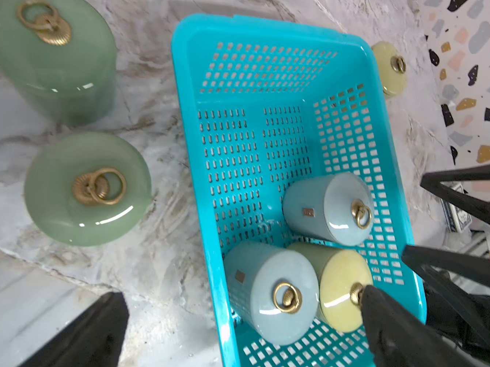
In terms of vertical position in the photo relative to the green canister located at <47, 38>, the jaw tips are further down.
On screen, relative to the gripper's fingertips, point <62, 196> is higher.
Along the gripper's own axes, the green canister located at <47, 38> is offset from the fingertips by 13.5 cm left, 8.3 cm up and 12.4 cm forward.
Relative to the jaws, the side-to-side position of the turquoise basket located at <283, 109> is 5.8 cm right.
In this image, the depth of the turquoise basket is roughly 36.9 cm.
